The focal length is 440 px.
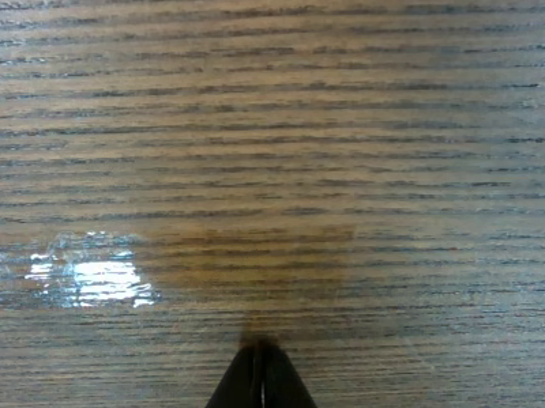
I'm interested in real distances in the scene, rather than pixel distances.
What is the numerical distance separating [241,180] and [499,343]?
6.8cm

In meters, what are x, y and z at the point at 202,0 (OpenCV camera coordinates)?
(-0.010, -0.030, 0.065)

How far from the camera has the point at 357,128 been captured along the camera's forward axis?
0.07m

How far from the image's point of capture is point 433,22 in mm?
68

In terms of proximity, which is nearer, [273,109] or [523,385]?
[273,109]

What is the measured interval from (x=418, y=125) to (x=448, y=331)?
0.05 metres

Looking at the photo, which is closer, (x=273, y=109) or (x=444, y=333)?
(x=273, y=109)

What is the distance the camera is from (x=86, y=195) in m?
0.08

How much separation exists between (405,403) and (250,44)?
0.09 m

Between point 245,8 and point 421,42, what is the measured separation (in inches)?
1.09

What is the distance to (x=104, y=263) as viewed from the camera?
8.4cm

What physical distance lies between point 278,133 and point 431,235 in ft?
0.12

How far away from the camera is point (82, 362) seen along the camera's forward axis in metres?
0.09

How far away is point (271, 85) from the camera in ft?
0.23

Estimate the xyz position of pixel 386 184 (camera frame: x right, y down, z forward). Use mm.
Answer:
(20, -4, 79)

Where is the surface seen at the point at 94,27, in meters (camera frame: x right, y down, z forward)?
(-0.027, -0.027, 0.066)

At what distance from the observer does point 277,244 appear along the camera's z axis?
0.274ft

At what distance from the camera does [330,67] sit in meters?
0.07

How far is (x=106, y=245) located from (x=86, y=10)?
0.04 m

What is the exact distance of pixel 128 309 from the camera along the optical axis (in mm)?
89

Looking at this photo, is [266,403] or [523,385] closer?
[266,403]
